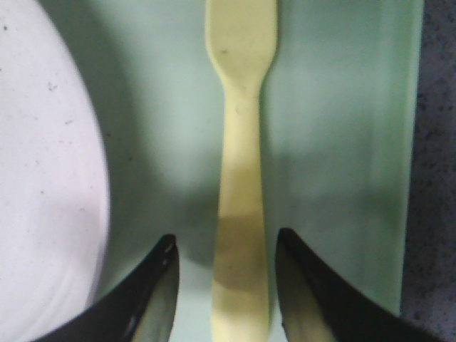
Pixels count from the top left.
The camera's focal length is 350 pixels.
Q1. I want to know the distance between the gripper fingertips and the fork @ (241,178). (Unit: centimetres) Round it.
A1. It measures 3 centimetres.

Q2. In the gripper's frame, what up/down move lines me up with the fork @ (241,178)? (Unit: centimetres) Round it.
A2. It's 2 centimetres up.

